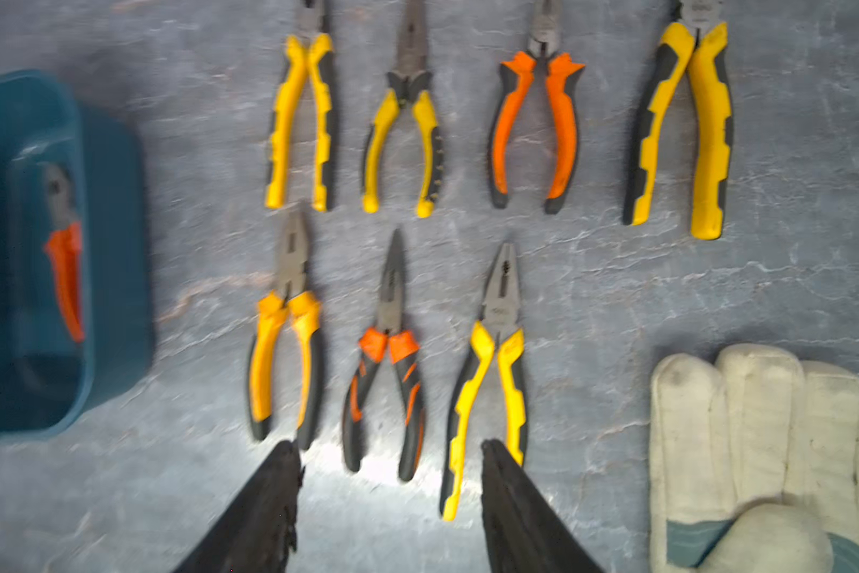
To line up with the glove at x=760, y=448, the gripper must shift right.
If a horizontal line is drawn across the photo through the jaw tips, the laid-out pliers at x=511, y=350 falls above it.
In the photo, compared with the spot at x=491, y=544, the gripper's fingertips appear higher.
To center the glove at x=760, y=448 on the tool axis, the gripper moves 8.5 inches right and 3.9 inches down.
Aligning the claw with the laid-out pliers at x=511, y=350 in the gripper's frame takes 3.2 inches right and 2.7 inches down.
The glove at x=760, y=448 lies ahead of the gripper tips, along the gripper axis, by 3.2 inches.
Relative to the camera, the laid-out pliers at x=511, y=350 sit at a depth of 9.3 inches.
